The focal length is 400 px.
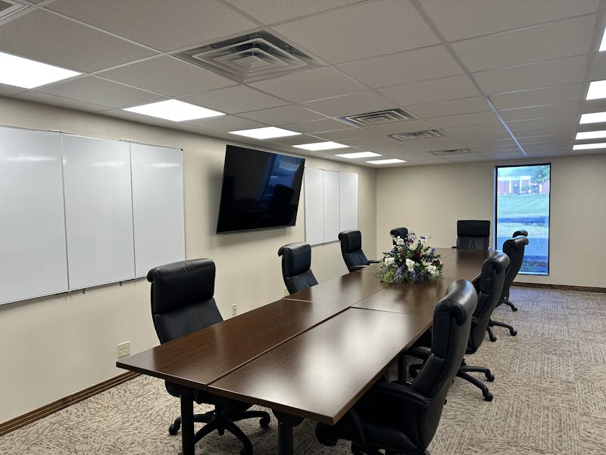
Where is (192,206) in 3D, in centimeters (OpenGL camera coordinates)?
(-124, 23, -454)

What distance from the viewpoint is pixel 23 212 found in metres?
2.99

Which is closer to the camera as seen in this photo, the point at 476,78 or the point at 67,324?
the point at 476,78

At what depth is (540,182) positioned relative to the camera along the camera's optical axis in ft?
25.4

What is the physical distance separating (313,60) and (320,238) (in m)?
4.75

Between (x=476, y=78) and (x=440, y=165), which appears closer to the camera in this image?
(x=476, y=78)

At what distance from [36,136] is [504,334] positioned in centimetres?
525

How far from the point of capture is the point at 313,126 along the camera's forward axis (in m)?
4.21

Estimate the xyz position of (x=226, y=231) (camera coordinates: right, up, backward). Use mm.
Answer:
(-926, -51, -4902)

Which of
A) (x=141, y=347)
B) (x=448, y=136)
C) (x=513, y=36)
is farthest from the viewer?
(x=448, y=136)

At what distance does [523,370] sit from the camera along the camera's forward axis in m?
3.85

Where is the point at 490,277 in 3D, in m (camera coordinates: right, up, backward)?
(1.37, -0.37, -2.96)

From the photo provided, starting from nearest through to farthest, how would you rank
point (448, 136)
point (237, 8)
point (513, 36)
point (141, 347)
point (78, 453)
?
point (237, 8)
point (513, 36)
point (78, 453)
point (141, 347)
point (448, 136)

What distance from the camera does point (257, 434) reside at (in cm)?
284

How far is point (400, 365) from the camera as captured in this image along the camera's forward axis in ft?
8.77

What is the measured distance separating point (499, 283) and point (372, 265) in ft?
8.11

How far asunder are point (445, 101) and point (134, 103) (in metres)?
2.52

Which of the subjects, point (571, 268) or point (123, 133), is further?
point (571, 268)

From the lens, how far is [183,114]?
3666mm

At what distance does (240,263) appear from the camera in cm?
525

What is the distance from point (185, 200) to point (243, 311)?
1.71 meters

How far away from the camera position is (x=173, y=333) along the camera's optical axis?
2.59 metres

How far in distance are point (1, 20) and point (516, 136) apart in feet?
17.2
